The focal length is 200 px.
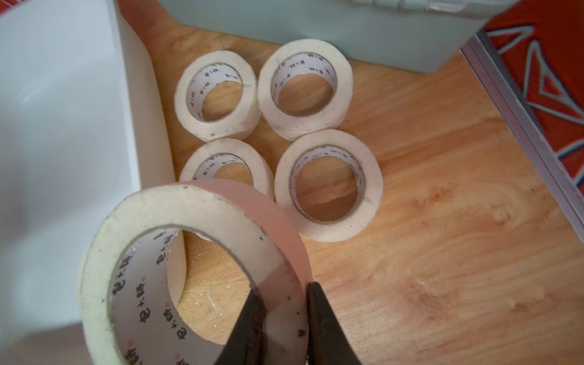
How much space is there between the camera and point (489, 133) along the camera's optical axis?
9.29 inches

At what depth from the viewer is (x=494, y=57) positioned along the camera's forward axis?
26.2cm

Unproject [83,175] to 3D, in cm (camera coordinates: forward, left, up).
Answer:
(32.8, 32.4, 0.4)

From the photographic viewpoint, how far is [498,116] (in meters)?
0.237

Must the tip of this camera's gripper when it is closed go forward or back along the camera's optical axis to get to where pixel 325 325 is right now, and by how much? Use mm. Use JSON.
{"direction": "back", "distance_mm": 27}

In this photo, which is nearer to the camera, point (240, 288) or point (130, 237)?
point (130, 237)

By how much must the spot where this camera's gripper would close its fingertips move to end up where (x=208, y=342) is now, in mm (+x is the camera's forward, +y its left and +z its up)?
(28, 47, -42)

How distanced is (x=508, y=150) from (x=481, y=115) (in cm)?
4.6

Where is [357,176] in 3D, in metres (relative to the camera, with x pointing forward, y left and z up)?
(0.243, -0.086, 0.001)

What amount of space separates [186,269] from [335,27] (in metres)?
0.330

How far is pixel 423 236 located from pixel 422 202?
1.41 inches

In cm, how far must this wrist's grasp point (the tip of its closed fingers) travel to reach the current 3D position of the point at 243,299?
18.8

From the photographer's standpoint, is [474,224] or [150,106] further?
[150,106]

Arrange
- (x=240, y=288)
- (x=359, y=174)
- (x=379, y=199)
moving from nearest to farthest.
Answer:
(x=379, y=199), (x=359, y=174), (x=240, y=288)

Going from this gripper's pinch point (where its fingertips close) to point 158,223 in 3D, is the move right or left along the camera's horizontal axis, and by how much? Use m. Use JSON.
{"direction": "left", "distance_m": 0.054}

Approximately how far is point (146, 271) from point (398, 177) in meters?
0.255

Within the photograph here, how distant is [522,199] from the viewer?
0.219m

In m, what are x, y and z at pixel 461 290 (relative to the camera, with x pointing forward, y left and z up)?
(0.215, -0.185, -0.111)

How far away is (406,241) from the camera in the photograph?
0.762ft

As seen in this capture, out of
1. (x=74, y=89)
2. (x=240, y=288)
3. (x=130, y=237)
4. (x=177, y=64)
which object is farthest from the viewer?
(x=74, y=89)

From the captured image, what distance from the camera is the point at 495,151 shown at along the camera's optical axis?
0.760 ft

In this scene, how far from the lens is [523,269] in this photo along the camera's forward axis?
0.684ft

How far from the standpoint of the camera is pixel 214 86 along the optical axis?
31.2cm

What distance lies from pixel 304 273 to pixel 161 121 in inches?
11.55

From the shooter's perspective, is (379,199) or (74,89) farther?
(74,89)

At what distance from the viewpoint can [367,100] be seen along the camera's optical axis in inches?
10.57

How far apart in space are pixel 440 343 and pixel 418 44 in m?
0.289
